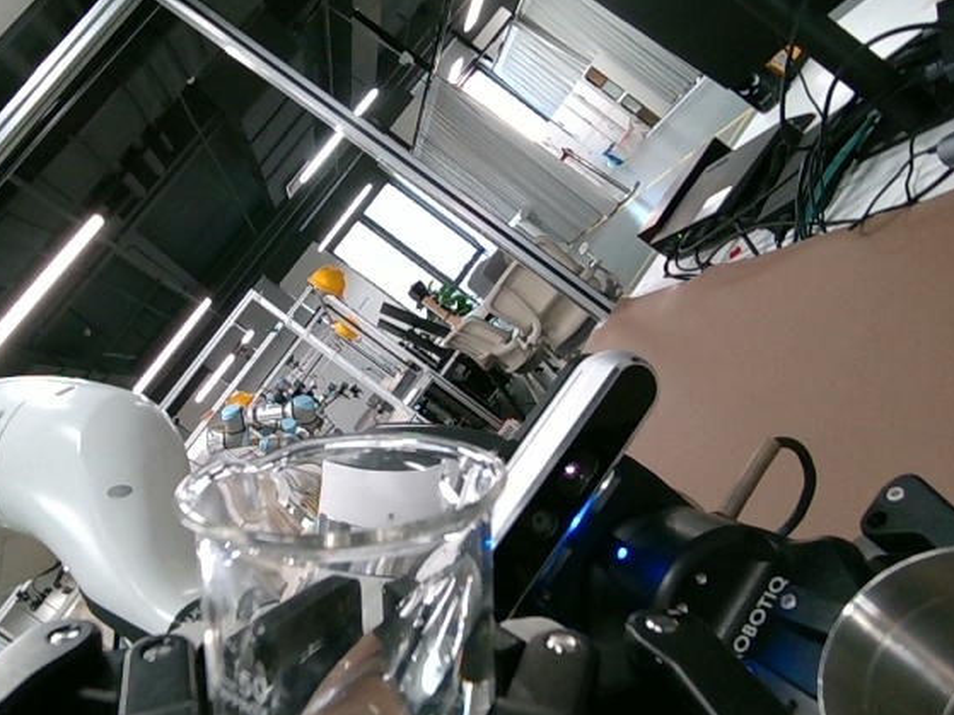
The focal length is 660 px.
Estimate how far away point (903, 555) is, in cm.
19.7
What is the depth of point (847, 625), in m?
0.161
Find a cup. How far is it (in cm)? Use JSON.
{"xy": [345, 545], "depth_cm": 9.4}
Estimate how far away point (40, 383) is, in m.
0.381
